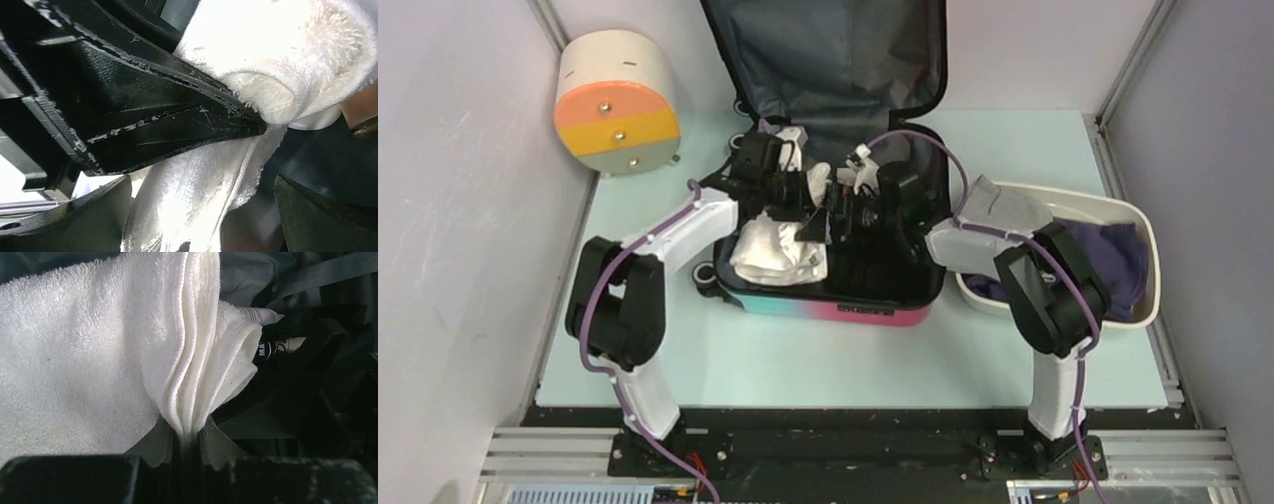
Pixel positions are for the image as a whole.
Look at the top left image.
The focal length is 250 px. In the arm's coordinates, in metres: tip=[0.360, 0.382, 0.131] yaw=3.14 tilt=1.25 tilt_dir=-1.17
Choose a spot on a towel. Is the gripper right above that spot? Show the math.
Towel: at (189, 208)
Going straight down, the gripper lands at: (202, 178)
Error right in the image ≈ 0.004 m
Error up in the image ≈ -0.017 m
Image right, in the arm's axes = (cos(yaw), sin(yaw)) = (cos(3.14), sin(3.14)) = (-1.000, 0.002)
Image up, in the arm's axes = (-sin(yaw), cos(yaw)) = (-0.002, -1.000)
Move = error right × image right + error up × image up = 0.004 × (-1.000, 0.002) + (-0.017) × (-0.002, -1.000) = (-0.004, 0.017) m
New position = tip + move = (0.360, 0.382) + (-0.004, 0.017) = (0.356, 0.399) m
Distance to move = √((-0.004)² + 0.017²) = 0.017 m
Lined up (within 0.02 m)? 0.017 < 0.02, so yes
